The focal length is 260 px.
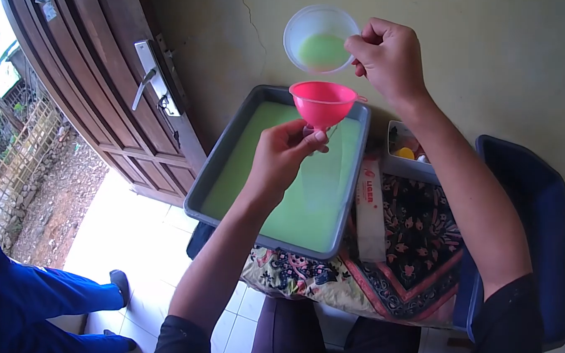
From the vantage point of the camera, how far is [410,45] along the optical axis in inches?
8.44

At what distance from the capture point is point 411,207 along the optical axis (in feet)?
1.84

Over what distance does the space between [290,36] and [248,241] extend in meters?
0.27

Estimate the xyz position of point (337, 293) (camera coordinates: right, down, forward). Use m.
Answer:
(0.108, 0.235, 0.468)

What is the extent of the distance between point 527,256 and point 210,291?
1.348 ft

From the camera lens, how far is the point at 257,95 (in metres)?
0.63

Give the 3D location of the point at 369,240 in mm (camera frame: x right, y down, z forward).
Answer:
(187, 136, 515)

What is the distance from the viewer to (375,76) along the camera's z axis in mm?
240

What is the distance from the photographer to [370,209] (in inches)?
21.51

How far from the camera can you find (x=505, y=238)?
0.627ft

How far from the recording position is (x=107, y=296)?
2.850 ft

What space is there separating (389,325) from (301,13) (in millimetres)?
808

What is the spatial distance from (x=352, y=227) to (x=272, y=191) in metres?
0.30

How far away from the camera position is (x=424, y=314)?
423mm

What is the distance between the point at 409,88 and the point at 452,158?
0.274 feet

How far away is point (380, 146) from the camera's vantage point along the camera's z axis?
25.15 inches

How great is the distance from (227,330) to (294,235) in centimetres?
88.3

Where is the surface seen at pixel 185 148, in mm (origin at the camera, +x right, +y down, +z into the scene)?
(-320, -96, 797)
